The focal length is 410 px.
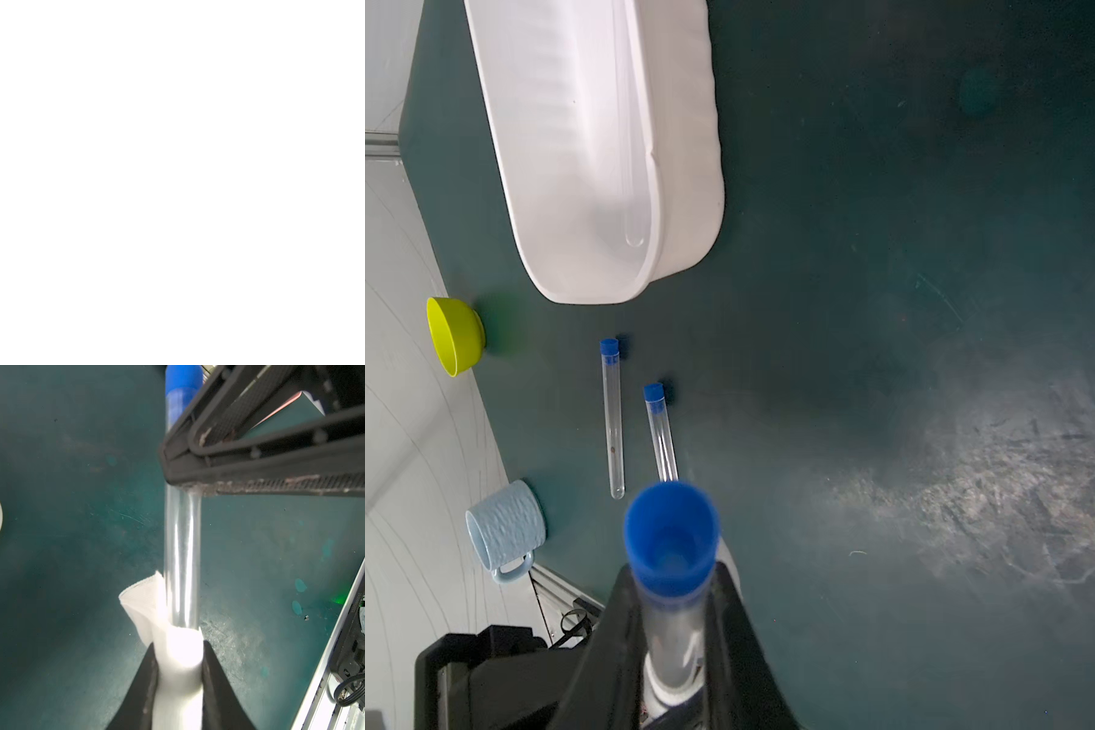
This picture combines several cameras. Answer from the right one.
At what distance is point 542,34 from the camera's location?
26.3 cm

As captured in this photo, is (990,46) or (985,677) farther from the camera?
(985,677)

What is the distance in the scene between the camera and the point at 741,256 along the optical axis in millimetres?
244

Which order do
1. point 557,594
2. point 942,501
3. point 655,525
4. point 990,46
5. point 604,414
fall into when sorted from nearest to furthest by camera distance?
1. point 655,525
2. point 990,46
3. point 942,501
4. point 604,414
5. point 557,594

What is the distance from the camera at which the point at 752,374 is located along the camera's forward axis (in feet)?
0.86

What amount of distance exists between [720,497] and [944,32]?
268 mm

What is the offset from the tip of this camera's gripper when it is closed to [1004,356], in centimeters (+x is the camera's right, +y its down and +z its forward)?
(12.0, -5.2, 8.4)

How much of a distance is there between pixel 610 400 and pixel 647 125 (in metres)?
0.24

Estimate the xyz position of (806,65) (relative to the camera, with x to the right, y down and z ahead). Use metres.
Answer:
(0.034, -0.128, 0.193)

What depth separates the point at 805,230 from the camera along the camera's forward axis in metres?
0.21

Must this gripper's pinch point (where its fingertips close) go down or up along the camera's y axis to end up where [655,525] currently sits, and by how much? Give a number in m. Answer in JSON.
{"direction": "up", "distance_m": 0.022}

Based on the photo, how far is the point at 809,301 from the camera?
8.83 inches

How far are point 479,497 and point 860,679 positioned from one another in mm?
641

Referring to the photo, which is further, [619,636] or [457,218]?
[457,218]

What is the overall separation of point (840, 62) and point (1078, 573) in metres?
0.22

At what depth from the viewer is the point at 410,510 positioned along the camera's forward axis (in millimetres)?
582

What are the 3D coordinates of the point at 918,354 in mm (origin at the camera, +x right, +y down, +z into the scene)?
(81, -4, 198)

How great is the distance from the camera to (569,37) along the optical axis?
0.905ft

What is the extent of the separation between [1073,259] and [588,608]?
1.910 feet

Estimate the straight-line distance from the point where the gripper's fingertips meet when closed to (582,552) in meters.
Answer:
0.50

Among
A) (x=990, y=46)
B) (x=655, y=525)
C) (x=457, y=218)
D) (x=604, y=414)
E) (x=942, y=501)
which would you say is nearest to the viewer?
(x=655, y=525)

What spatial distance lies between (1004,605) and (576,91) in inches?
14.98

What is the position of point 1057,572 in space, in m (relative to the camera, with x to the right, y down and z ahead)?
(0.128, 0.078, 0.189)

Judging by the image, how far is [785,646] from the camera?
1.006 feet

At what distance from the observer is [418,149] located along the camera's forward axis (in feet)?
1.85

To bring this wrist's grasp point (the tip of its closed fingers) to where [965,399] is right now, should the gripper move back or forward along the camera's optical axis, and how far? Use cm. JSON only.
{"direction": "forward", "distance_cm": 9.7}

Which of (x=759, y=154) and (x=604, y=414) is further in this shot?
(x=604, y=414)
